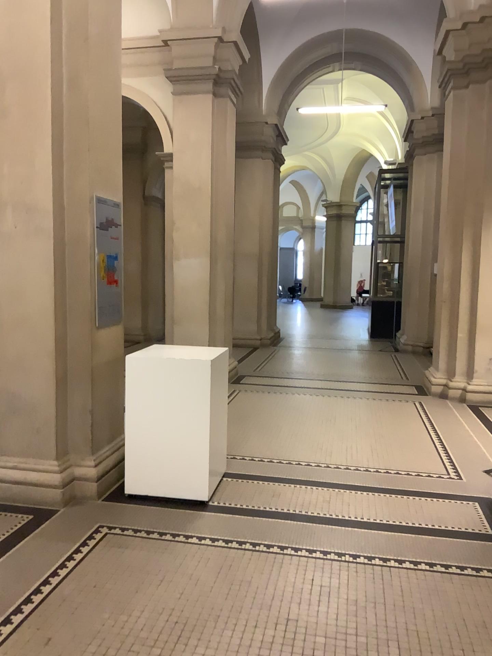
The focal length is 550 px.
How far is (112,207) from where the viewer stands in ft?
12.8

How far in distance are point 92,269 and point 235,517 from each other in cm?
195

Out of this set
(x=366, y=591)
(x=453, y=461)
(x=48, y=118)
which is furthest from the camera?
(x=453, y=461)

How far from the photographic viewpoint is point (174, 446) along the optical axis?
3.72 m

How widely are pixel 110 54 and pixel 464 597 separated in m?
3.87

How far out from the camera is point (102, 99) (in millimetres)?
3734

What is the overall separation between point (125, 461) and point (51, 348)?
93 cm

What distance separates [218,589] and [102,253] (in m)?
2.33

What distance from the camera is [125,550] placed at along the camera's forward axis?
305 centimetres

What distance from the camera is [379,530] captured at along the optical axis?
3365 mm

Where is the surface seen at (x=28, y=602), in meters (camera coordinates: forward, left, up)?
(2.56, 1.01, -1.32)

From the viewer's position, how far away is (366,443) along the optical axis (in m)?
4.93

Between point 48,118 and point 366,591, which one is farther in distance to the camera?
point 48,118

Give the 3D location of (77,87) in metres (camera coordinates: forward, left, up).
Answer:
(3.60, 1.11, 1.54)

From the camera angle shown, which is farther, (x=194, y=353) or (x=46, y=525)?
(x=194, y=353)

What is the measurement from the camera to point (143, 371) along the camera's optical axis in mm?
3717

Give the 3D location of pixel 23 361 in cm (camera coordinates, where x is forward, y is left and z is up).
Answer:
(374, 151, -28)

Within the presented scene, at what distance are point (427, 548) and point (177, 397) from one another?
1.79 meters

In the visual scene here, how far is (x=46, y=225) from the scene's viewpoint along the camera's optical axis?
143 inches

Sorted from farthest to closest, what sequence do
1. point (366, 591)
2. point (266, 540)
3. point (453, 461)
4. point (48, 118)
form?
1. point (453, 461)
2. point (48, 118)
3. point (266, 540)
4. point (366, 591)

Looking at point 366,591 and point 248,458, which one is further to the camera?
point 248,458

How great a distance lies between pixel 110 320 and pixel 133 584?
188cm

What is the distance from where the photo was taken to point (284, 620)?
2.48m
